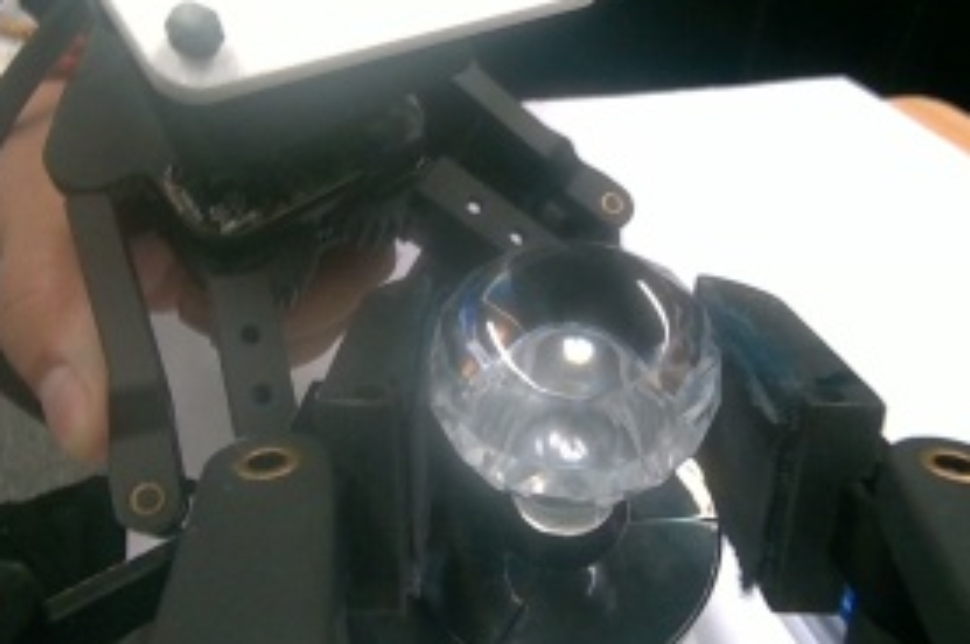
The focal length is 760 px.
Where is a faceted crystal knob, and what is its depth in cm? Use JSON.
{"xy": [572, 358], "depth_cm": 8.9}
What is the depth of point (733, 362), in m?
0.09
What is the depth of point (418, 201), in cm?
14.5
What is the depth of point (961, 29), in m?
1.25
